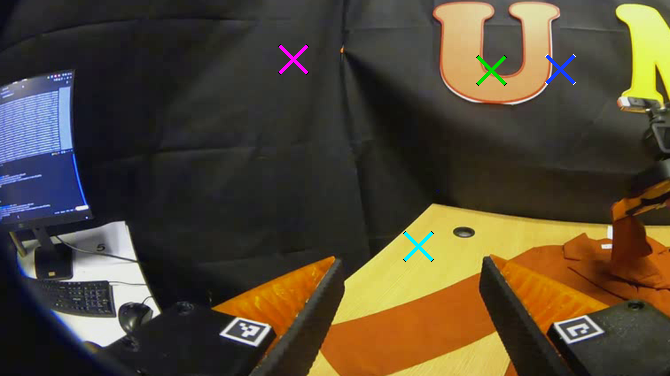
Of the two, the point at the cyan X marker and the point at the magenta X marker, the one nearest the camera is the point at the cyan X marker.
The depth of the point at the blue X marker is 440 mm.
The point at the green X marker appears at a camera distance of 554 mm.
